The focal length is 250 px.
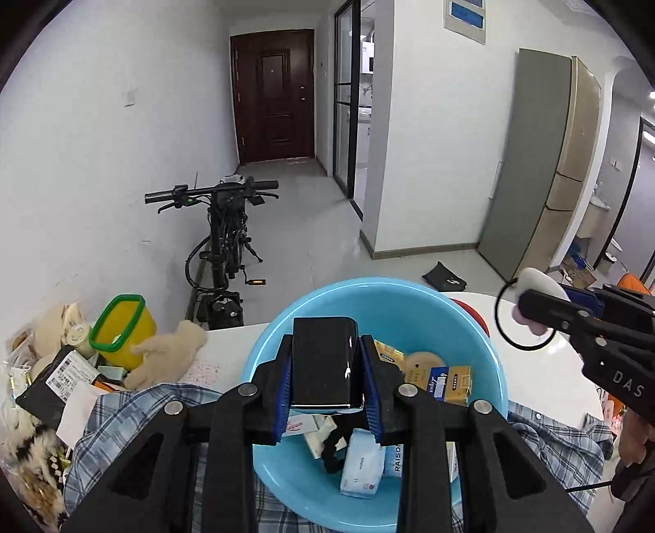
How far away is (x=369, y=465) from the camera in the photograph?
0.22 meters

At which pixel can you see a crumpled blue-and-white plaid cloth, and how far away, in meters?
(135,414), 0.200 meters

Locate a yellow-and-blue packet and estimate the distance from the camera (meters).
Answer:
[448,383], 0.256 meters

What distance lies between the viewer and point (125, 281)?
0.75 metres

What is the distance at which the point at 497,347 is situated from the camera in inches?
16.28

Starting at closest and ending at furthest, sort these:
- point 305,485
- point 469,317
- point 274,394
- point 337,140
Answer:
point 274,394
point 305,485
point 469,317
point 337,140

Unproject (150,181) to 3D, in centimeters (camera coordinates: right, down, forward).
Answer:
(-87.5, -47.1, 95.2)

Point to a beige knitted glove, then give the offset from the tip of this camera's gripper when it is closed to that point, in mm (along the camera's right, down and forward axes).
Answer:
[168, 359], offset (-278, 110, 231)

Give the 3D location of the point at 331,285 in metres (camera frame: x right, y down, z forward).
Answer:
(0.006, 0.012, 0.322)

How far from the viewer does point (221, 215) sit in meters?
0.82

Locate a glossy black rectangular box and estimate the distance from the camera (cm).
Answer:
(324, 363), 10.1 cm

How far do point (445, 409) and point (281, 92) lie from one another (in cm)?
409.1

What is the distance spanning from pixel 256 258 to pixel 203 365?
4.915ft

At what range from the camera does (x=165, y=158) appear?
1100 mm

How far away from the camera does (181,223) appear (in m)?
1.38

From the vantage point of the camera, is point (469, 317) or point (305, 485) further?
point (469, 317)

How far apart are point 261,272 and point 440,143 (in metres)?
1.47

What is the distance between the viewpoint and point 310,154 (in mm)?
3777

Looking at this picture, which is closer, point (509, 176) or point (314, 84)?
point (509, 176)

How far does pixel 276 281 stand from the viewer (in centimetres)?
164.9

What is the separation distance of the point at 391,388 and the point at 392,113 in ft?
4.76
